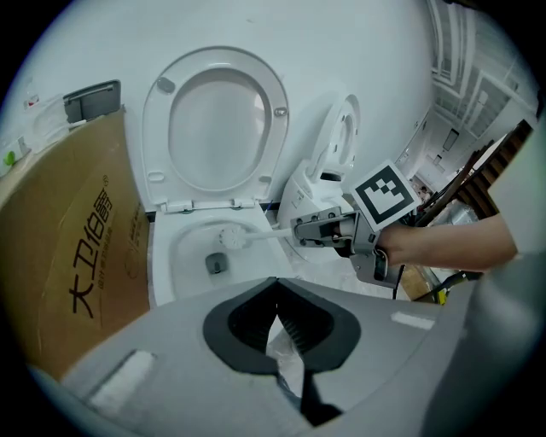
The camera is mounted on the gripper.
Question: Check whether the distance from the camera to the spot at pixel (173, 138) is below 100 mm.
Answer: No

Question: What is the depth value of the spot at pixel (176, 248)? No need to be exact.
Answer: 31 cm, roughly.

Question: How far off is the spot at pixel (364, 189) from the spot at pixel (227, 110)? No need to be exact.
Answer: About 31 cm, straight-line.

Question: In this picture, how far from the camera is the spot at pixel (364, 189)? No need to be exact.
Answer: 14 cm.

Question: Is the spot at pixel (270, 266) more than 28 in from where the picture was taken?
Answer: No

